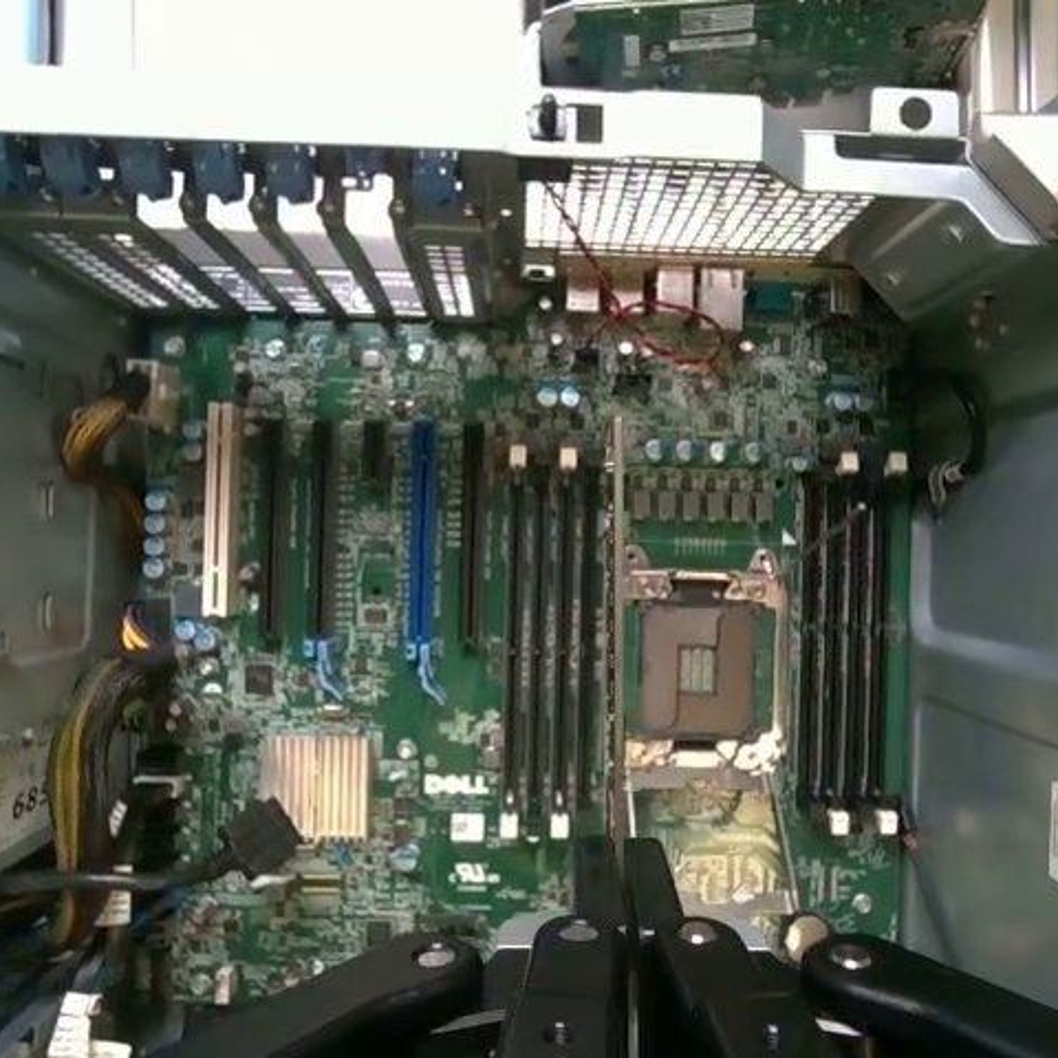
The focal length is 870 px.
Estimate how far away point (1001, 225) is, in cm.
23.5
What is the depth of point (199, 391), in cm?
36.1
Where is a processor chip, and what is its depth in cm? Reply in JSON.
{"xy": [695, 649], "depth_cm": 36.7}
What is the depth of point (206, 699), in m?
0.360
